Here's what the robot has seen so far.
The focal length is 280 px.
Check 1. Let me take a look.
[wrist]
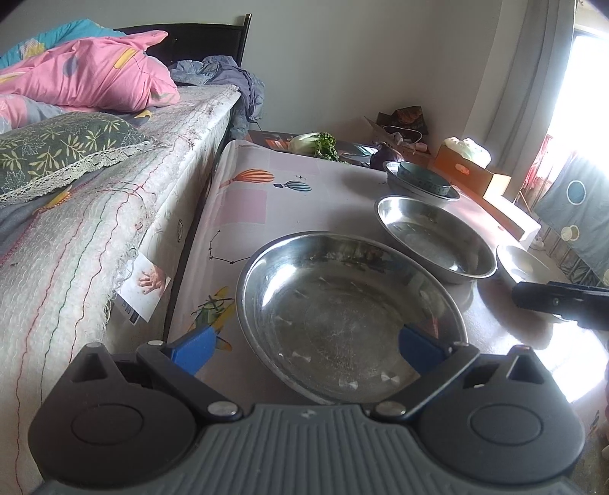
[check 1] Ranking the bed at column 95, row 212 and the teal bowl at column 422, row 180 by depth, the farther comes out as the teal bowl.
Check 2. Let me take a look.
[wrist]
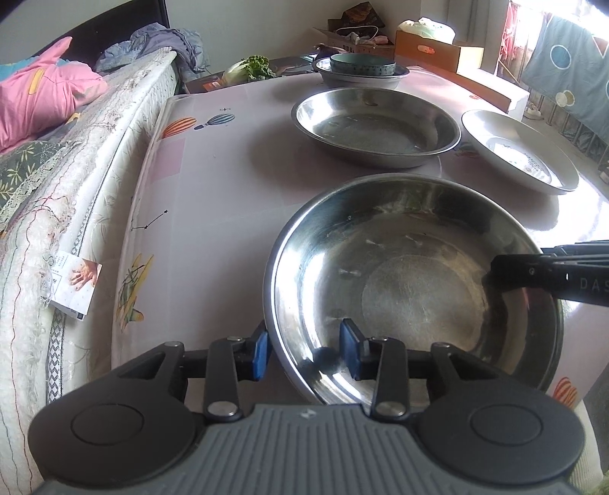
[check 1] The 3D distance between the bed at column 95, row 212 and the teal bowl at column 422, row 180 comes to 496 mm.
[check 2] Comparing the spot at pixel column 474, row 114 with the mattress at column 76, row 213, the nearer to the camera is the mattress at column 76, row 213.
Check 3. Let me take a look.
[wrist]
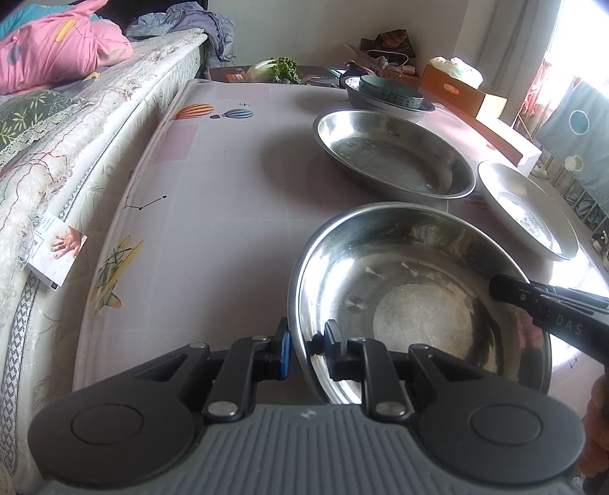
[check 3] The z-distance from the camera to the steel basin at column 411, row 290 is 195 mm.
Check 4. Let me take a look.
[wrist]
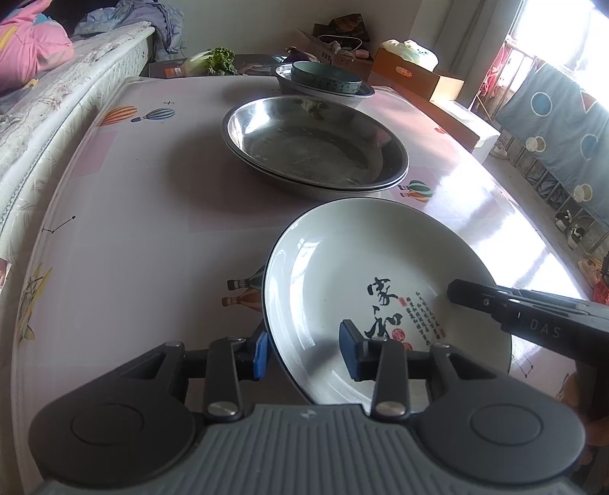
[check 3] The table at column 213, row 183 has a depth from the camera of 256 mm.
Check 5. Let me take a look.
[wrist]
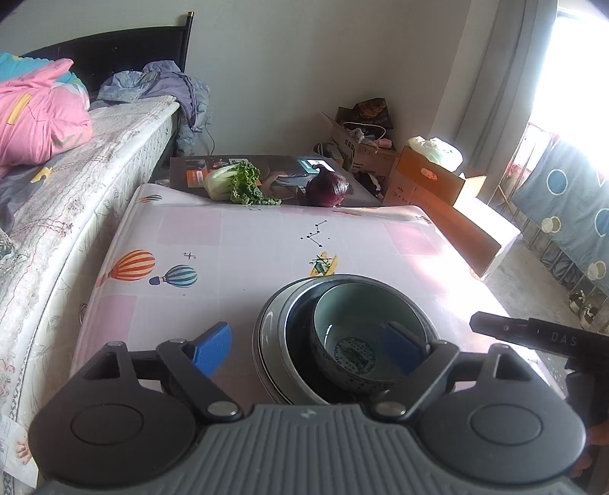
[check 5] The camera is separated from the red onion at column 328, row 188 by 617 mm.
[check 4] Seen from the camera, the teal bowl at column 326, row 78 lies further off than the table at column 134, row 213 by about 139 mm.
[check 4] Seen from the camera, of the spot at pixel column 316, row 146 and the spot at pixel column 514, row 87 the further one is the spot at pixel column 514, row 87.
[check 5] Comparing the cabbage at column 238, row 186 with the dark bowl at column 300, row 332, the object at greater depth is the cabbage.
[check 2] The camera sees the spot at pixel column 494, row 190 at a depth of 254 mm.
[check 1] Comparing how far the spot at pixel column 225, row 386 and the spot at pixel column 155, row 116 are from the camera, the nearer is the spot at pixel column 225, row 386.
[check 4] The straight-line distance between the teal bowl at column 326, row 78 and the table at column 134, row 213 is 312 mm.
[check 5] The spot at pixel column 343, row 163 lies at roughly 1690 mm from the camera.
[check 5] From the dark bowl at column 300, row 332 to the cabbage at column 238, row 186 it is 391 mm.
